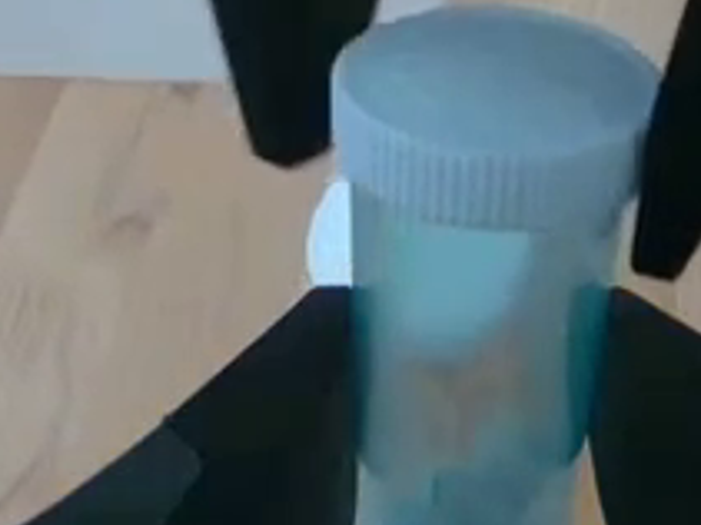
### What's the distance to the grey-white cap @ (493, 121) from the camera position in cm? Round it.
8 centimeters

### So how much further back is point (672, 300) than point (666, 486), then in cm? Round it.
17 centimeters

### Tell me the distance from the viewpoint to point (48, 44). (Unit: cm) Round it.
32 centimeters

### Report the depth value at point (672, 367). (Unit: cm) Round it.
9 centimeters

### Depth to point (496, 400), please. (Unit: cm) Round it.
9 centimeters

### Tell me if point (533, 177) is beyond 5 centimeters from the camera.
yep

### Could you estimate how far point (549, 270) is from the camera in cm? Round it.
8 centimeters

